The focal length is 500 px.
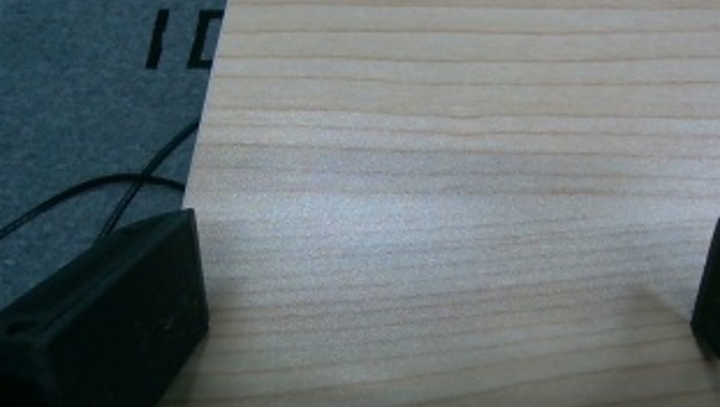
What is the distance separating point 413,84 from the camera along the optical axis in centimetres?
12.3

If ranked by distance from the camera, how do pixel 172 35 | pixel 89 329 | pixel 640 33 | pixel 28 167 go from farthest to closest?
pixel 172 35 → pixel 28 167 → pixel 640 33 → pixel 89 329

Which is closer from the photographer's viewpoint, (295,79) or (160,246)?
(160,246)

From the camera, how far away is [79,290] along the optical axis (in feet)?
0.21

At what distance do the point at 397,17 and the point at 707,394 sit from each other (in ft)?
0.36

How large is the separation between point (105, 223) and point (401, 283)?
87.4 centimetres

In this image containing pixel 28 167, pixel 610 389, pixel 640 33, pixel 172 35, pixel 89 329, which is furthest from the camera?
pixel 172 35

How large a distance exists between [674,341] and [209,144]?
0.11 metres

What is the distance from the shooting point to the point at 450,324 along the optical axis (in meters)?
0.10

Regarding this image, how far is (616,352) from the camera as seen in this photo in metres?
0.09

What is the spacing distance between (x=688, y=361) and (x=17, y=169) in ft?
3.47

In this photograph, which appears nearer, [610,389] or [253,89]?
[610,389]

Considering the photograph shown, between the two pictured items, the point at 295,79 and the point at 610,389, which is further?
the point at 295,79

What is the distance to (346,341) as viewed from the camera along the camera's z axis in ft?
0.33

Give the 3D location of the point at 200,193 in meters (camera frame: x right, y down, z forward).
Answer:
(-0.035, -0.002, 0.116)

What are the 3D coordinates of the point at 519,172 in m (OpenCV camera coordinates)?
(0.036, -0.007, 0.111)

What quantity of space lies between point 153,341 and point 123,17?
112.8cm

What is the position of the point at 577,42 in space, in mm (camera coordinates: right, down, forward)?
(56, -41, 125)

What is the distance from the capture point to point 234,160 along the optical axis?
118 millimetres

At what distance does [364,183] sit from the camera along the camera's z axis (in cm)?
11.3

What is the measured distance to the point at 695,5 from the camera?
0.13 m

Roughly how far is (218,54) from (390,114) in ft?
0.15

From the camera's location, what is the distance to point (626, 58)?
12.2 centimetres
